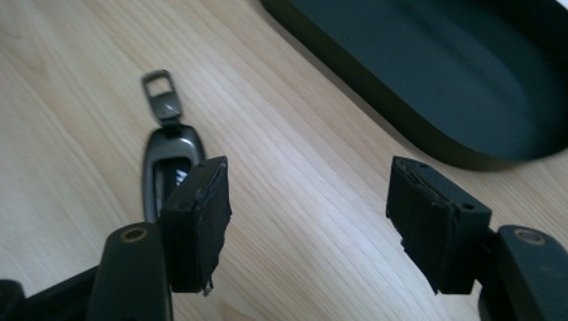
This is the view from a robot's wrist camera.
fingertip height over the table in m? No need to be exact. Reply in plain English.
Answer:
The drop is 0.09m.
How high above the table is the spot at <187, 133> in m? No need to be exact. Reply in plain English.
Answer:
It's 0.02m up.
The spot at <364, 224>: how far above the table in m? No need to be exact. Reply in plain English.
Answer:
It's 0.00m up.
